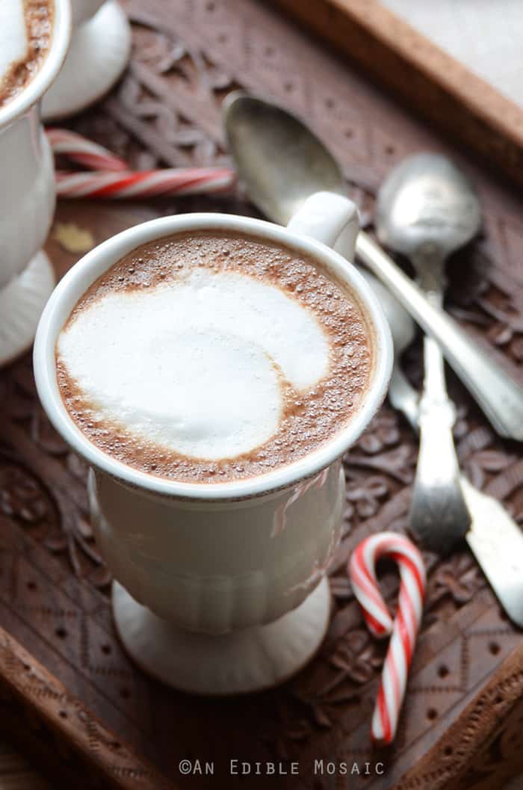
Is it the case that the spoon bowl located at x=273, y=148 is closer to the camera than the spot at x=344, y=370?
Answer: no
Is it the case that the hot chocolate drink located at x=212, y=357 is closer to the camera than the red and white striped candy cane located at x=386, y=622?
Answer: yes
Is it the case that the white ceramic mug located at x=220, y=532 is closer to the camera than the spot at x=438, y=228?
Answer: yes
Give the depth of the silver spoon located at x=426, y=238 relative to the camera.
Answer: 0.623 m or so.
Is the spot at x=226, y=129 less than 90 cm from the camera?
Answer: yes
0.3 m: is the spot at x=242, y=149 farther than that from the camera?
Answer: yes
